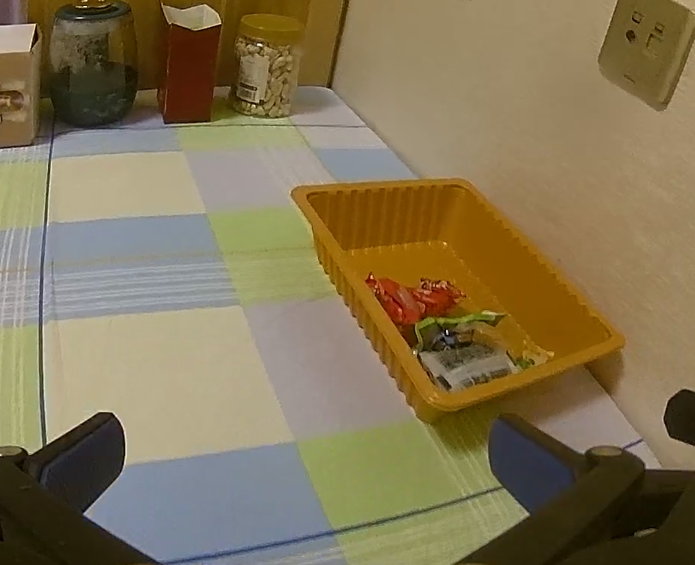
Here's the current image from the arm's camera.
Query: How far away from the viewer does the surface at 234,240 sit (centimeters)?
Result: That's 54.8 centimeters.
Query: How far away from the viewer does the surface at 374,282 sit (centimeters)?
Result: That's 45.9 centimeters.
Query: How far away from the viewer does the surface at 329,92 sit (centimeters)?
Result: That's 91.1 centimeters.
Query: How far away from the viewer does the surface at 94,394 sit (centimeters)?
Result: That's 37.4 centimeters.
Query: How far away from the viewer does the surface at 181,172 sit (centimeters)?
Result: That's 63.0 centimeters.
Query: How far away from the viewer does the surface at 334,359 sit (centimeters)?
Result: That's 45.0 centimeters.
